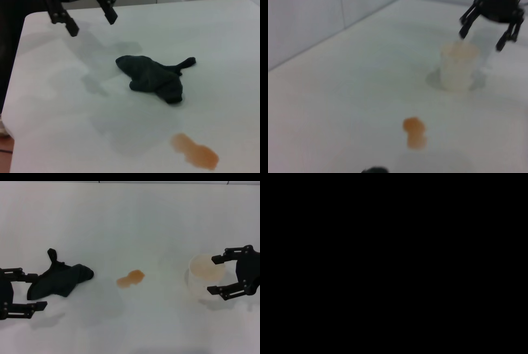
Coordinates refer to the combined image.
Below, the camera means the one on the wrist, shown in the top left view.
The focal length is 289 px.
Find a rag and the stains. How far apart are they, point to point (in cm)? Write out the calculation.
Rag: pixel (150, 78), depth ≈ 45.0 cm
Stains: pixel (195, 151), depth ≈ 37.2 cm
Gap in the image plane ≈ 11.3 cm
Depth gap = 45.0 - 37.2 = 7.8 cm
Total distance = √(gap in the image plane² + depth gap²) = √(11.3² + 7.8²) = 13.7 cm
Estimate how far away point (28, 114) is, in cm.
42.2
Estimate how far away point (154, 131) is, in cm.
39.9
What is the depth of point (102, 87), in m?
0.47
